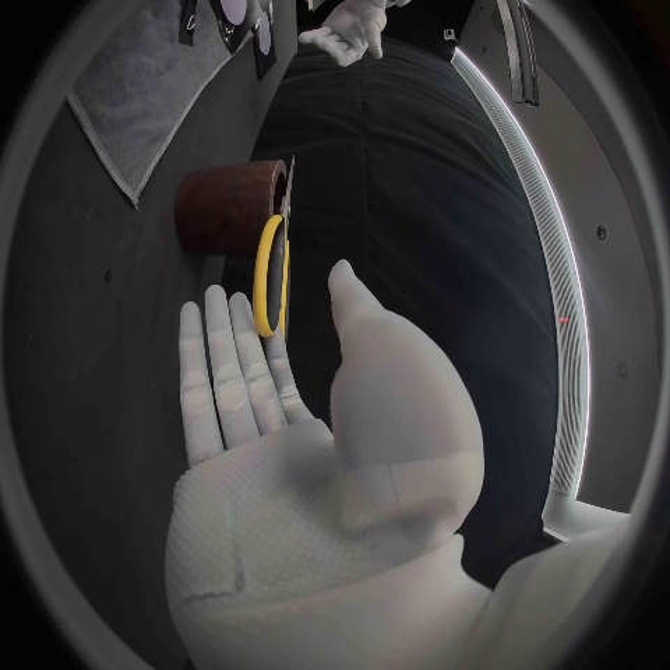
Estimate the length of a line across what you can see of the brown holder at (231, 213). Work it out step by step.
Actual size ≈ 7.3 cm
Edge pixels: (231, 166), (231, 254)
Apparent size = 254 - 166 = 88 px
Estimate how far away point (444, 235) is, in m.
0.699
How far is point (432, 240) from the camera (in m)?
0.690
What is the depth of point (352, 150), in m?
0.681
